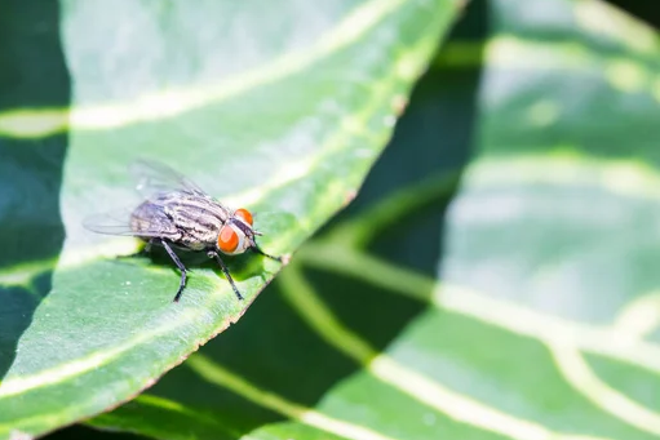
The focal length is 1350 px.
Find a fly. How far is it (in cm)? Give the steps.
Position in the image: (182, 220)
Edges: (89, 217), (278, 258)
Span in pixels = sqrt((278 - 89)^2 + (258 - 217)^2) = 193 px
Actual span ≈ 1.1 cm
Depth = focal length * actual span / span in pixels = 1350 * 1.1 / 193 = 7.7 cm
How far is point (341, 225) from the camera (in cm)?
8.7
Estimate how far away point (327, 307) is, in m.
0.083
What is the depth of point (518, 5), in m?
0.089
